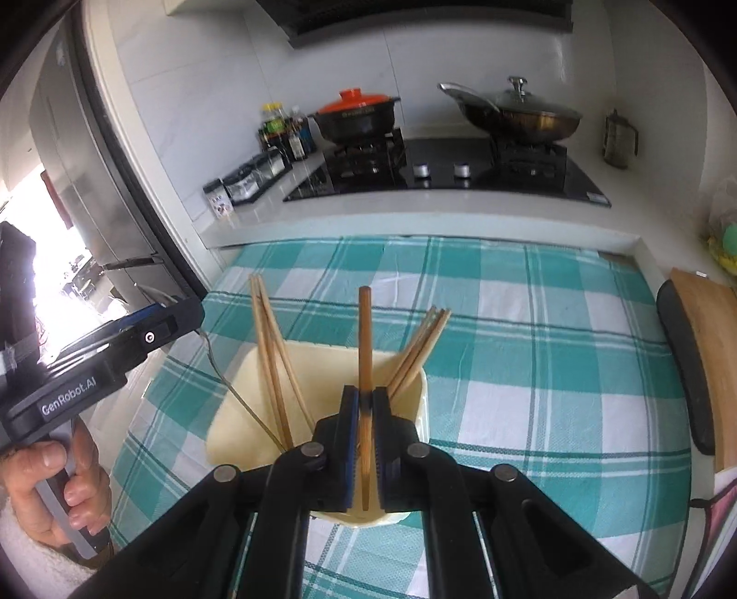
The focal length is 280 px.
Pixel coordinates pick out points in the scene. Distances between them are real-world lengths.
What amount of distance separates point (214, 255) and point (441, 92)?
0.887m

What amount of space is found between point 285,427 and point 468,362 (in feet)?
0.727

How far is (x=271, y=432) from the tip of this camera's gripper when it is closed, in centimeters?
16.9

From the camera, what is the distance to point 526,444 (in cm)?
24.2

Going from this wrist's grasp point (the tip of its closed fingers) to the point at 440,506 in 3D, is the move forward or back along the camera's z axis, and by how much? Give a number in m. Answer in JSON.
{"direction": "back", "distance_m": 0.074}

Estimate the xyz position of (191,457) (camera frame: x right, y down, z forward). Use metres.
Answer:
(-0.243, 0.196, 0.312)

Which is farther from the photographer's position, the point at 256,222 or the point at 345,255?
the point at 256,222

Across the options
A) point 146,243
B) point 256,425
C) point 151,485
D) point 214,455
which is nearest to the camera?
point 214,455

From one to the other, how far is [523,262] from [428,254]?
16.5 cm

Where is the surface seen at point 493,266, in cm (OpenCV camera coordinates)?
(20.9, -8.5, 41.7)

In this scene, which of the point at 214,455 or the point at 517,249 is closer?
the point at 214,455

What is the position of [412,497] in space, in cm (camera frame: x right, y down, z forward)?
(1.3, 4.9, 6.5)

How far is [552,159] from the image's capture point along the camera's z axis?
46.9 centimetres

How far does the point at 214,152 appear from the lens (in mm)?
654

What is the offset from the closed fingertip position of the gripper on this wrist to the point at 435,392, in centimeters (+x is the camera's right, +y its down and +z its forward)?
(8.2, 4.8, 18.3)

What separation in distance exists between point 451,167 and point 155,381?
0.767 metres

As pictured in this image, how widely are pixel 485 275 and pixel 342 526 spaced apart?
39.3cm

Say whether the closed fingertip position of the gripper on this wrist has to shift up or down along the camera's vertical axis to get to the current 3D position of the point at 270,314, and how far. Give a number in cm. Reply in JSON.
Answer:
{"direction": "up", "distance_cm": 4.0}

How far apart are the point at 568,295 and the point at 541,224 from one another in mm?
135

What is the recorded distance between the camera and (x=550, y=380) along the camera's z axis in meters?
0.279

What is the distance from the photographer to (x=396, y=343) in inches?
14.53

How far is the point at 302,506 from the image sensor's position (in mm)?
57

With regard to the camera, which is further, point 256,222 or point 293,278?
point 256,222

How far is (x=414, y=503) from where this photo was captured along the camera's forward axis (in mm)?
65

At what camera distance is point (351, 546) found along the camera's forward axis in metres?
0.216

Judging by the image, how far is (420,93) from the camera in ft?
2.310

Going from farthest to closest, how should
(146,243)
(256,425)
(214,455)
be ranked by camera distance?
1. (146,243)
2. (256,425)
3. (214,455)
